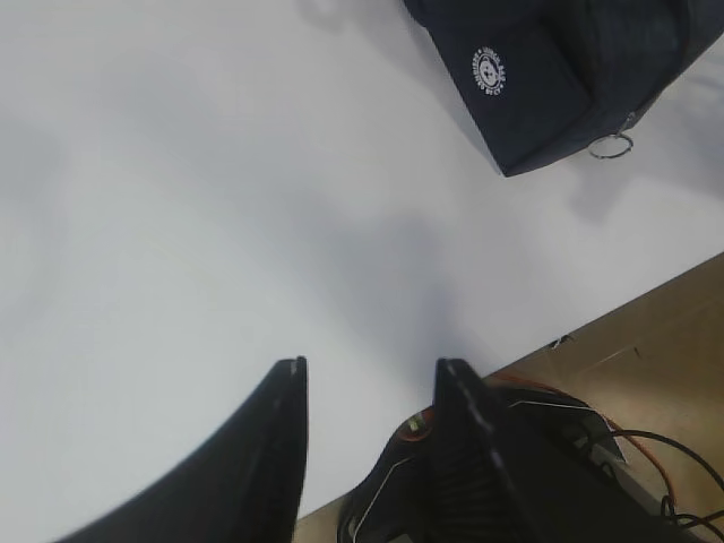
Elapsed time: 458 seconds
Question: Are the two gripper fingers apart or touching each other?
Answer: Apart

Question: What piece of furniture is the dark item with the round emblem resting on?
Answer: Table

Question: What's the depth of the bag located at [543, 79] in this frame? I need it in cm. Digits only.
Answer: 31.1

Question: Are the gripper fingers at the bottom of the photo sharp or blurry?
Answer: Somewhat blurry

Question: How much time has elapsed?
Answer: The elapsed time is 458 seconds.

